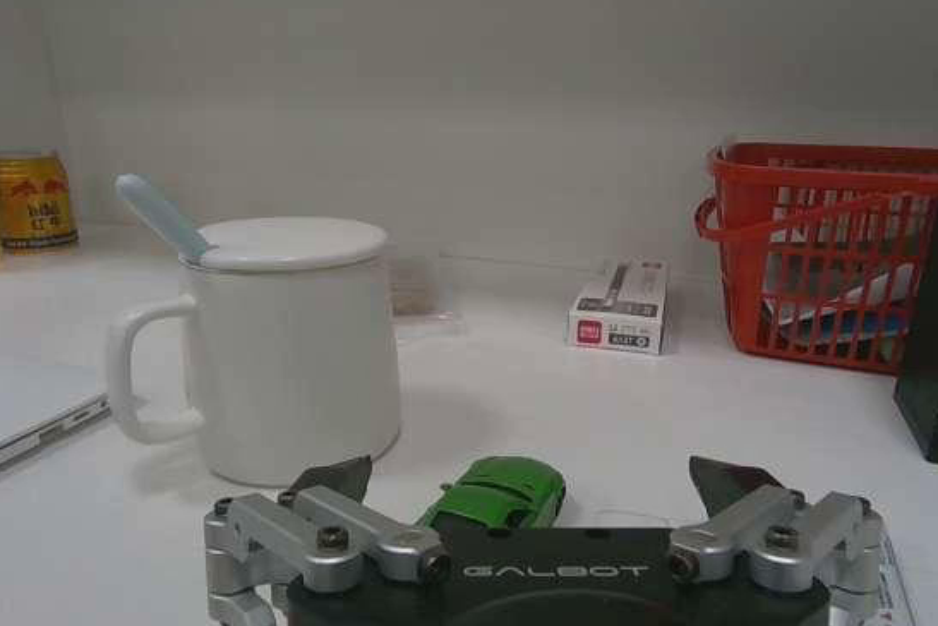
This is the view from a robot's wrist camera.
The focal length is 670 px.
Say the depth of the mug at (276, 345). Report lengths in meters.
0.254 m
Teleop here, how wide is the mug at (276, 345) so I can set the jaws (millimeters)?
109 mm
